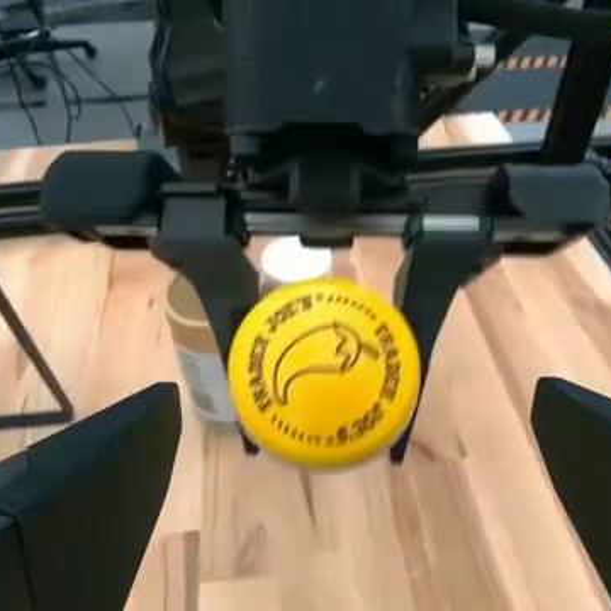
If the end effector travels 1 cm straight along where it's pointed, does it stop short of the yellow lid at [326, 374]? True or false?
True
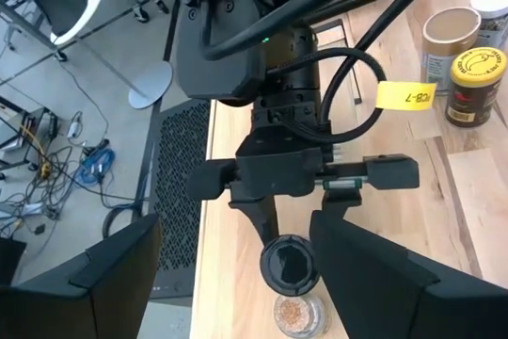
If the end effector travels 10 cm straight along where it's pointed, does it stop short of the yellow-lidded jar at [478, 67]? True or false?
True
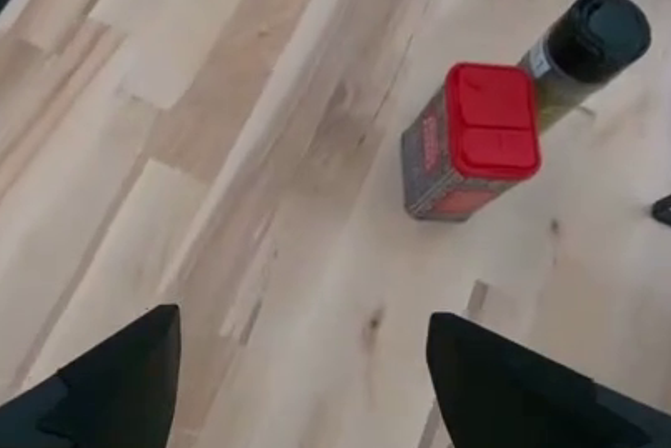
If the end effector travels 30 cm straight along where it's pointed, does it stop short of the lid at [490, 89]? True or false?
False
